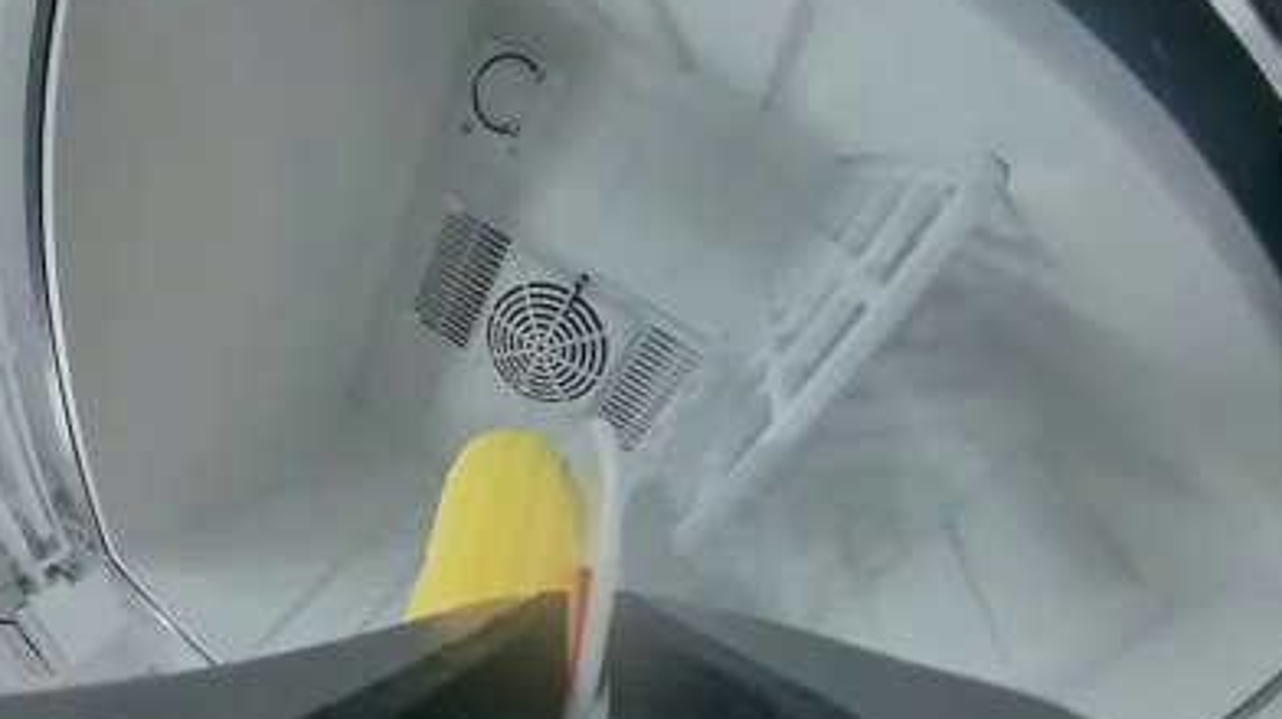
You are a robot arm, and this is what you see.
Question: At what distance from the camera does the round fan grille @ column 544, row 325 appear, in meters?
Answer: About 0.306 meters

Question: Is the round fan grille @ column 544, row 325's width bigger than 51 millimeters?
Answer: Yes

